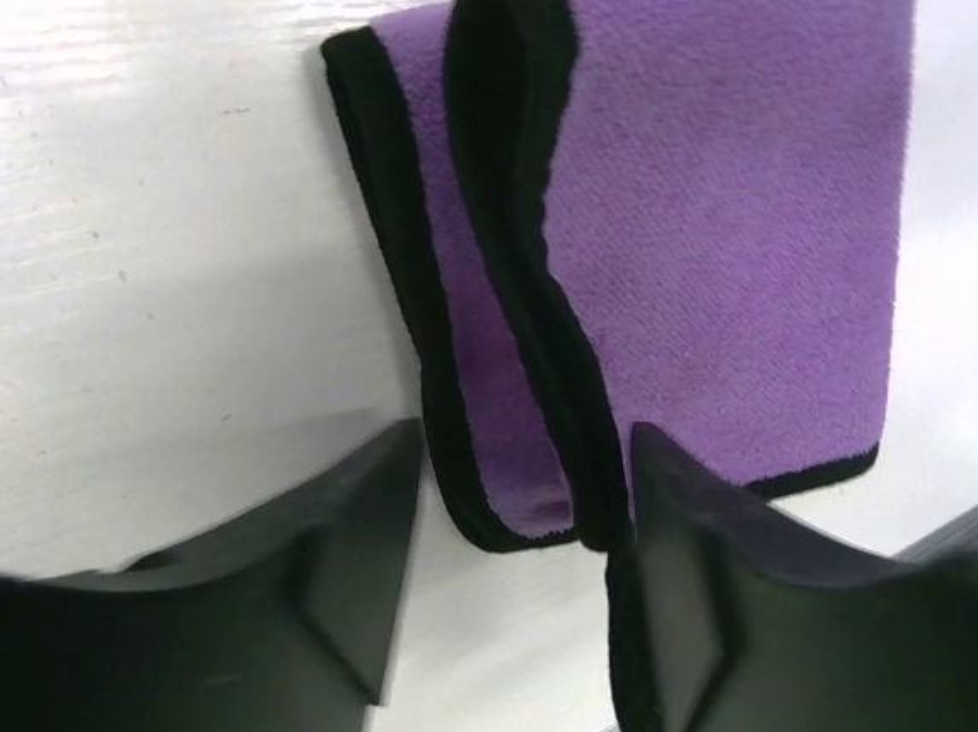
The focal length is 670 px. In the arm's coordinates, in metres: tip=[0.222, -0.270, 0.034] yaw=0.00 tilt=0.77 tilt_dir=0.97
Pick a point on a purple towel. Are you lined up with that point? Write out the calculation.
Purple towel: at (495, 461)
Going straight down, the gripper lands at: (510, 423)
Error right in the picture ≈ -0.003 m
Error up in the picture ≈ -0.011 m
Picture right, in the arm's axes = (cos(yaw), sin(yaw)) = (cos(0.00), sin(0.00)) = (1.000, 0.000)
Picture up, in the arm's axes = (-sin(yaw), cos(yaw)) = (0.000, 1.000)
Move = error right × picture right + error up × picture up = -0.003 × (1.000, 0.000) + (-0.011) × (0.000, 1.000) = (-0.003, -0.011) m
Target = tip + move = (0.222, -0.270) + (-0.003, -0.011) = (0.219, -0.281) m
Length of the move = √((-0.003)² + (-0.011)²) = 0.011 m
Lined up (within 0.02 m)? 0.011 < 0.02, so yes
